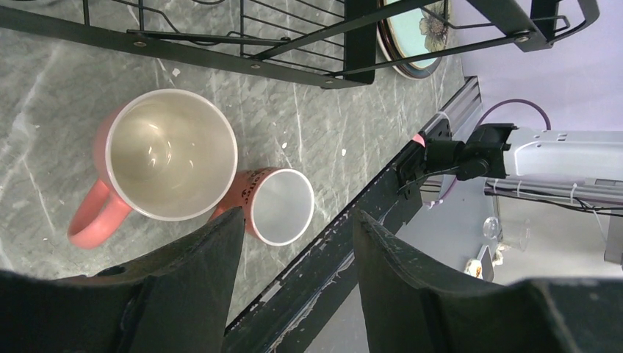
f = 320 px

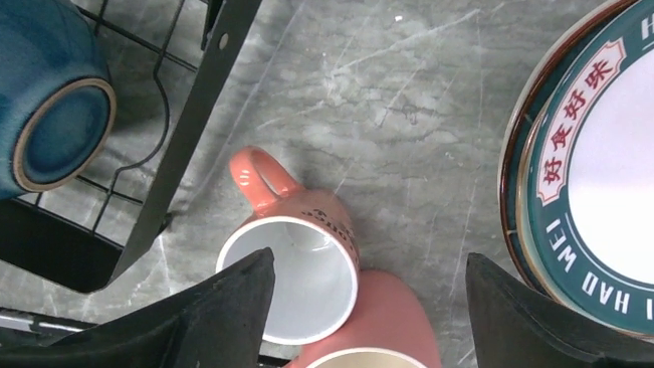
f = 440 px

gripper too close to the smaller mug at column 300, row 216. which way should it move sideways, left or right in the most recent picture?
right
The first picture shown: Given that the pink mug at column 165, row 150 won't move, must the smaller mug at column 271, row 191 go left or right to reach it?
left
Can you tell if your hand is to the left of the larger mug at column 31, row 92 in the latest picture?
no
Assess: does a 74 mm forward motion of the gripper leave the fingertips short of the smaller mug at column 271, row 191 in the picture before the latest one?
yes
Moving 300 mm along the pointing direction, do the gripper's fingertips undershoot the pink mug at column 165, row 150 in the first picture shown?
no
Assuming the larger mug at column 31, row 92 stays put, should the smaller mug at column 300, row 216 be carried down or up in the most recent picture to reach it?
up
